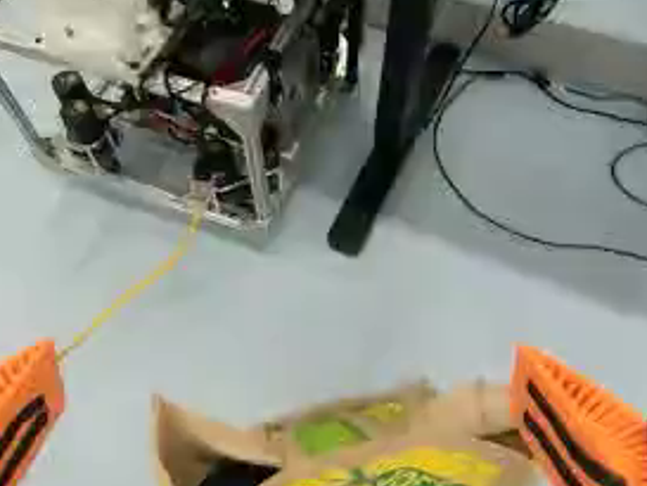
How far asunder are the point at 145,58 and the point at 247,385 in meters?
0.53

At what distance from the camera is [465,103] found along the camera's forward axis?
4.098 feet

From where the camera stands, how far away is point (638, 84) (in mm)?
1219

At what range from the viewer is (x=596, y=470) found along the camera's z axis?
138 millimetres

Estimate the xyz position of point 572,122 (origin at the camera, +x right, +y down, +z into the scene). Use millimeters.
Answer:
(519, -255, 1227)

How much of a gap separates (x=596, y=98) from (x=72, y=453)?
1.24 metres

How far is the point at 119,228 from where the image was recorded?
108.3 cm

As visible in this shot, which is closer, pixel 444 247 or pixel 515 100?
pixel 444 247

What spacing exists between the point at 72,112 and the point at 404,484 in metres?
0.79

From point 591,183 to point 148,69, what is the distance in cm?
86.8

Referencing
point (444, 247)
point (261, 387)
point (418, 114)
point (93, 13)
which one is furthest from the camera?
point (418, 114)

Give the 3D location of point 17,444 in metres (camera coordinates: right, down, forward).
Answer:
(-0.082, 0.054, 0.147)

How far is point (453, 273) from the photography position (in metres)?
1.05

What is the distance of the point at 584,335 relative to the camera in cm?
99.3

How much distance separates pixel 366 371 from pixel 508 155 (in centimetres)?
54.5

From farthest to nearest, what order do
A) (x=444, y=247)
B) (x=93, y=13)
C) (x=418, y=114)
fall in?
(x=418, y=114)
(x=444, y=247)
(x=93, y=13)

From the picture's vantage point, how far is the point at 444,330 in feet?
3.25

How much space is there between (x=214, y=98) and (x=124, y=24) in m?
0.15

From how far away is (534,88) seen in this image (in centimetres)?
127.1

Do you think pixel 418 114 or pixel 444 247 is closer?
pixel 444 247

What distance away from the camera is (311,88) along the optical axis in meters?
1.06

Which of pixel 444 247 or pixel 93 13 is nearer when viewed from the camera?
pixel 93 13

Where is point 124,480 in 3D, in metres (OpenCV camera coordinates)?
(-0.308, 0.366, 0.860)
